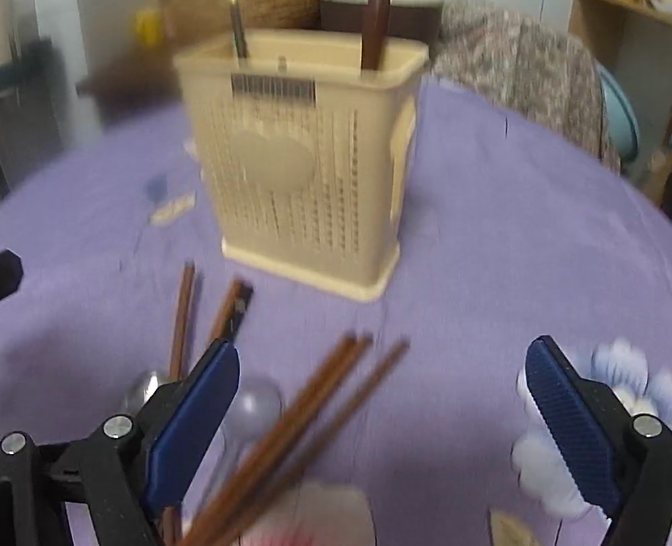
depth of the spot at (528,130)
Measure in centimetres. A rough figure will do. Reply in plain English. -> The estimated depth of the spot at (528,130) from the camera is 45 cm.
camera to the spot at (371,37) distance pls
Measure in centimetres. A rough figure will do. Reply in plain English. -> From the viewpoint of this photo, the spot at (371,37) is 21 cm away.
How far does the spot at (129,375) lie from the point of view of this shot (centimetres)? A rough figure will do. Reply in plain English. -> The distance from the camera to the spot at (129,375) is 24 cm.
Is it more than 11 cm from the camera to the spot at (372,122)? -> Yes.
